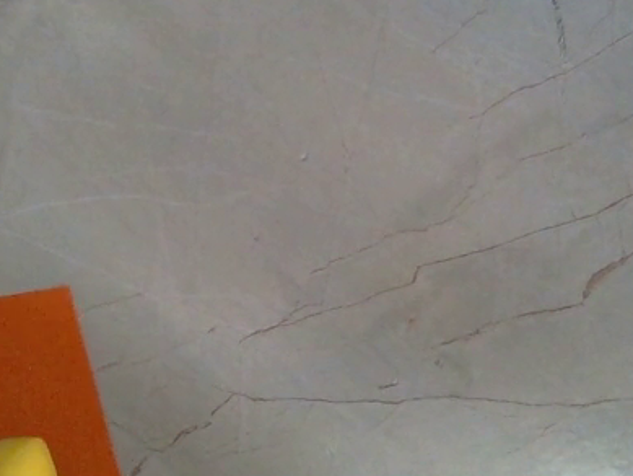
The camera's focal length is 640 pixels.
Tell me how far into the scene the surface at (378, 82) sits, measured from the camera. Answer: 0.132m, roughly.
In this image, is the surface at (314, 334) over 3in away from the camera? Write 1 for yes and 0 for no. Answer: 1
